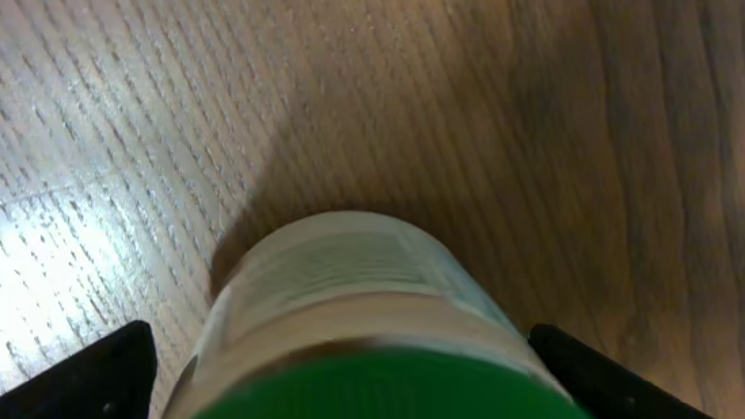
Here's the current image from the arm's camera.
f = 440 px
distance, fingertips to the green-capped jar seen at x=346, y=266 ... 2.4 centimetres
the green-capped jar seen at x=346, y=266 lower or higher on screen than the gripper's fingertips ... higher
